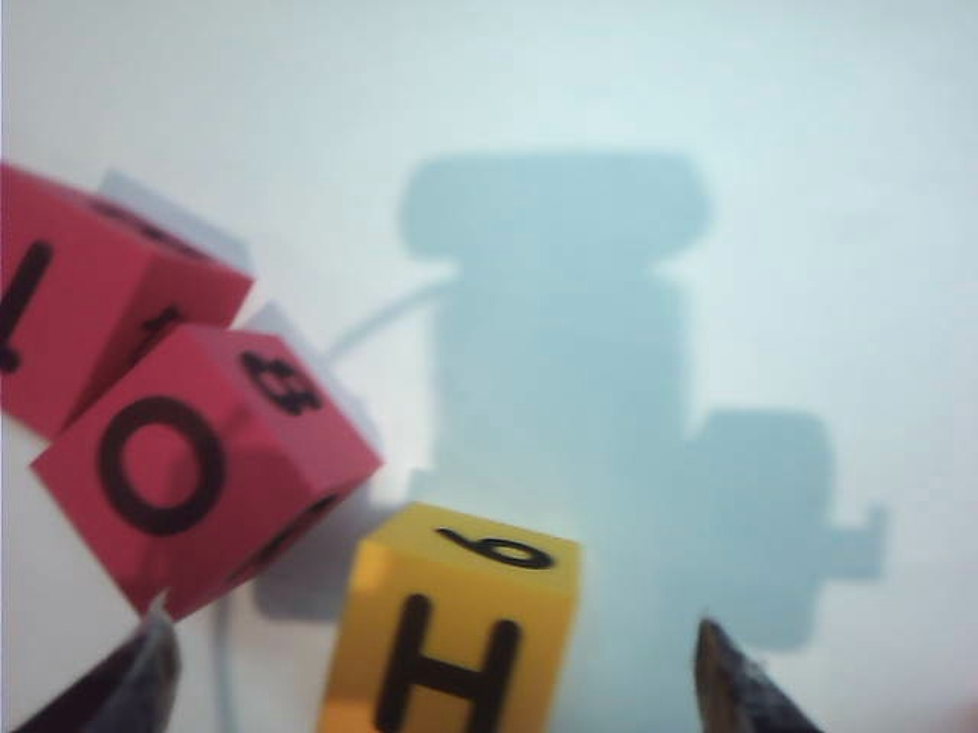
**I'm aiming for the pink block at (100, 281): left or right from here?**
Left

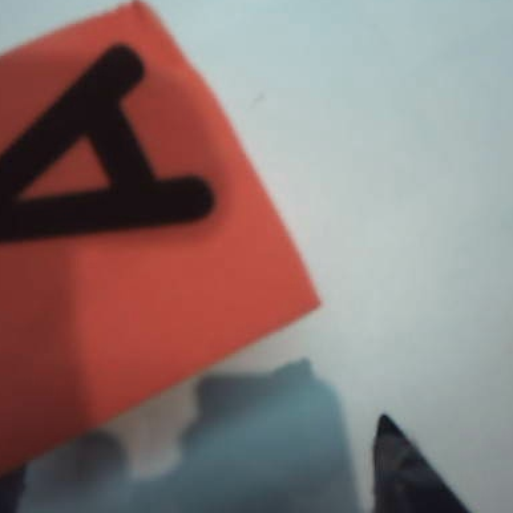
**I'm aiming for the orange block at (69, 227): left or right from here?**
Left

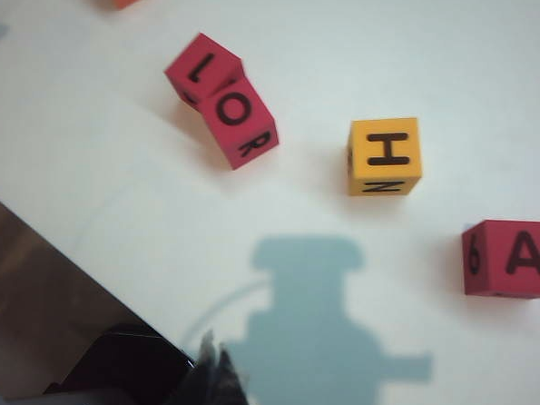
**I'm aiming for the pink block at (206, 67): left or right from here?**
Left

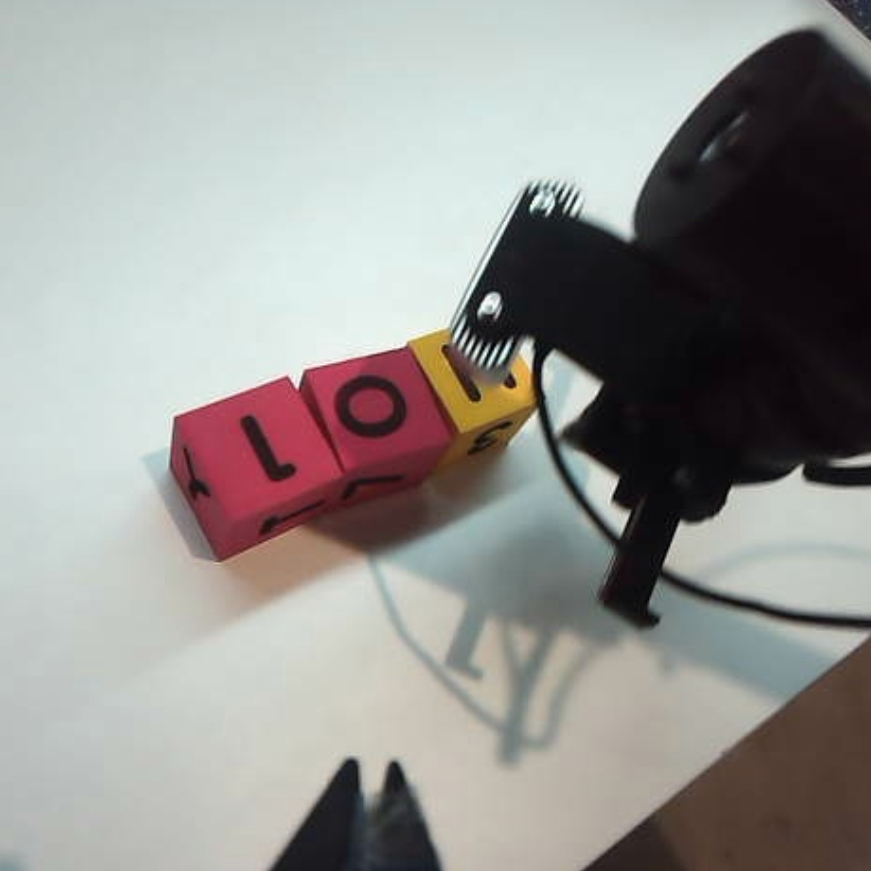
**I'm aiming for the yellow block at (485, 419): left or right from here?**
Right

